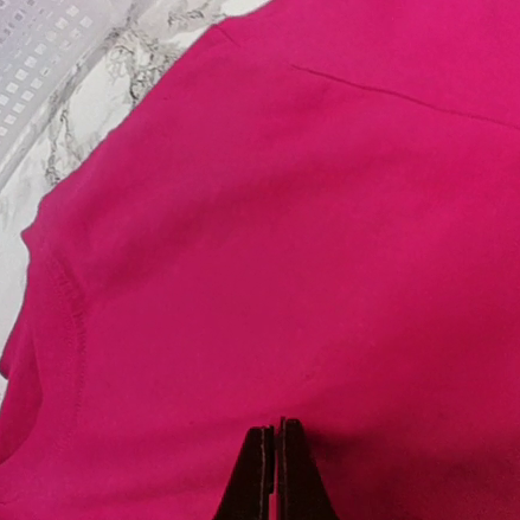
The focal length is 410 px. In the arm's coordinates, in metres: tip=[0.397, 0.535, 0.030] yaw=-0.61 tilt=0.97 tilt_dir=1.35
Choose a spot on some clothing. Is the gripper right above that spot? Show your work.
Clothing: pixel (365, 222)
Spot straight below the gripper: (284, 440)
Gap right in the image ≈ 0.028 m
Gap up in the image ≈ 0.057 m
Image right, in the arm's axes = (cos(yaw), sin(yaw)) = (cos(-0.61), sin(-0.61)) = (0.820, -0.573)
Image up, in the arm's axes = (-sin(yaw), cos(yaw)) = (0.573, 0.820)
Move = gap right × image right + gap up × image up = 0.028 × (0.820, -0.573) + 0.057 × (0.573, 0.820) = (0.056, 0.031) m
New position = tip + move = (0.397, 0.535) + (0.056, 0.031) = (0.453, 0.566) m
Length of the move = √(0.056² + 0.031²) = 0.064 m
Lined up (within 0.02 m)? 0.064 ≥ 0.02, so no
